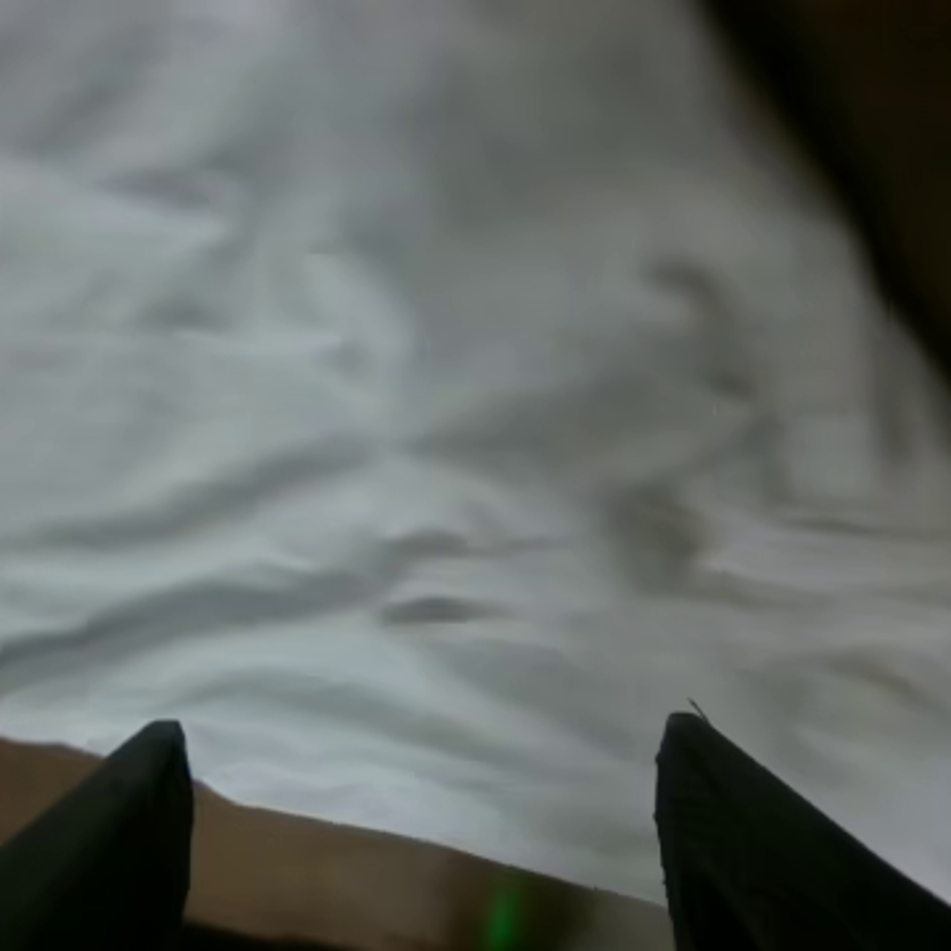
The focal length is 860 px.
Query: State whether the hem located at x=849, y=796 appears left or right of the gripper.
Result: Looks like right.
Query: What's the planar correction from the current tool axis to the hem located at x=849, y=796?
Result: Go 12.0 centimetres right and 11.0 centimetres down.
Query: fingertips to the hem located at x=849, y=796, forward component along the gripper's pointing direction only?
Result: It's 10.8 centimetres.
